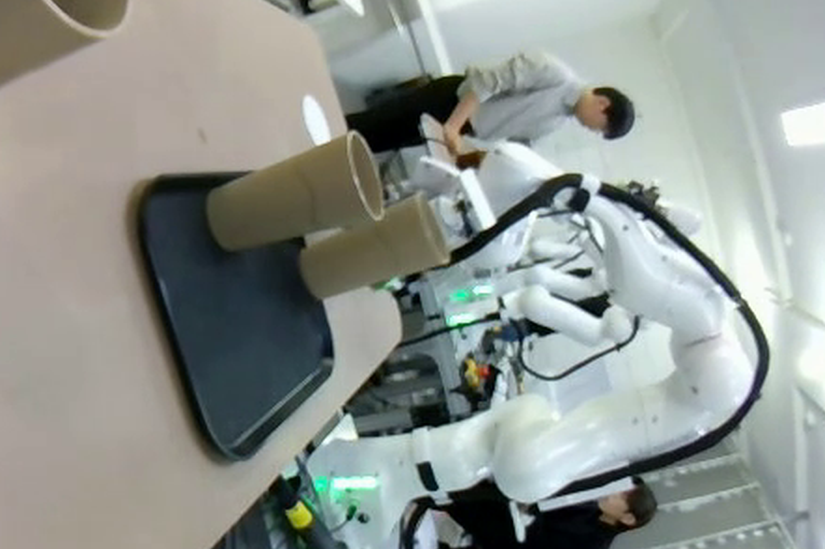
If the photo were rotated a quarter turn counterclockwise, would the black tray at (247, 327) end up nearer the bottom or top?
bottom
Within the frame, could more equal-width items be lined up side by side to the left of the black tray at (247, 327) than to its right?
no
